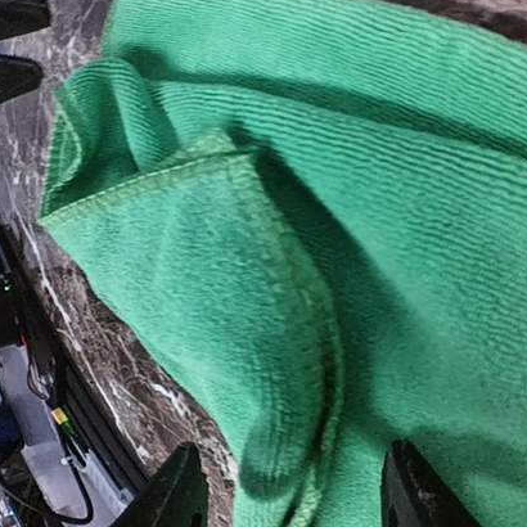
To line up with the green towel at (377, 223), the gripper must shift right.
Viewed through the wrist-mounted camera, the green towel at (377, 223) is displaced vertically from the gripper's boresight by 5.5 centimetres up.
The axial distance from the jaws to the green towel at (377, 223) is 1.3 centimetres.
